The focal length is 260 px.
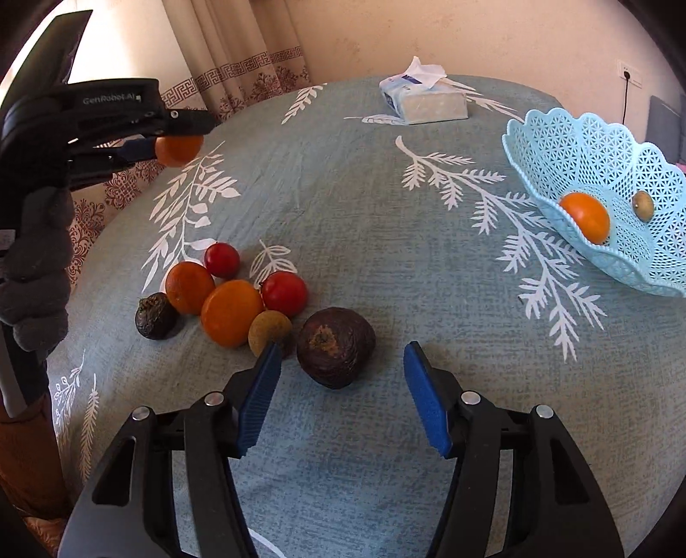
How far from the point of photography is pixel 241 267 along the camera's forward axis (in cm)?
19.8

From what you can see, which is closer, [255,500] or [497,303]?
[255,500]

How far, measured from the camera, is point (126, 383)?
150 millimetres

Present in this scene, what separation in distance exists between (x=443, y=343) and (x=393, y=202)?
121mm

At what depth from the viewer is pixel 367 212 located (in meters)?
0.20

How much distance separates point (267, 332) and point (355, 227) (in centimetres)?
10.3

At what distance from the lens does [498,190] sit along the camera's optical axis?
183mm

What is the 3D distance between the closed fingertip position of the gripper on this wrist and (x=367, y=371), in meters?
0.01

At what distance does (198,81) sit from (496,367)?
81.4 cm

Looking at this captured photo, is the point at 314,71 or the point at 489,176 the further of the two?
the point at 314,71

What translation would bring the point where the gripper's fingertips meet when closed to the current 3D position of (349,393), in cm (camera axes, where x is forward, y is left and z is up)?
(-0.9, -0.4, -1.8)

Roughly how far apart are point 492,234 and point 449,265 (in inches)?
1.78

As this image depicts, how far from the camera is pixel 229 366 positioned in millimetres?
144

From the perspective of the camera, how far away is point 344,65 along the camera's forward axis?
853mm

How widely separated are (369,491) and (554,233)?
0.659 feet

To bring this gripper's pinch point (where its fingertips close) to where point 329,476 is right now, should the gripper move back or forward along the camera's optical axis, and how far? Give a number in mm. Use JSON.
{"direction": "back", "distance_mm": 35}

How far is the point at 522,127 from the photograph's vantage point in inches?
6.23

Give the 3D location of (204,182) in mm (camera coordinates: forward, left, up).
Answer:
(335, 201, 147)

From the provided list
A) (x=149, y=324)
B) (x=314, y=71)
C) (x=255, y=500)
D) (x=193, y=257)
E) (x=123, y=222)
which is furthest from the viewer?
(x=314, y=71)

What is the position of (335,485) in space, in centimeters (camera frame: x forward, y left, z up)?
(9.1, 0.2, -8.9)

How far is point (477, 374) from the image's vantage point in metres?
0.11

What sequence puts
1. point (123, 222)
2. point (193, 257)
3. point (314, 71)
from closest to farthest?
point (193, 257), point (123, 222), point (314, 71)

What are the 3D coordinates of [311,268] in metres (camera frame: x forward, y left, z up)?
(0.179, 0.019, 0.009)

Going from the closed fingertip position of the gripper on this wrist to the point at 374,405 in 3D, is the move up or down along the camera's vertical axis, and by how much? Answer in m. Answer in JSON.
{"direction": "down", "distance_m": 0.021}

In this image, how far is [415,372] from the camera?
98 millimetres

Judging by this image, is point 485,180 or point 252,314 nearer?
point 252,314

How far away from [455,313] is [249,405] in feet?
0.36
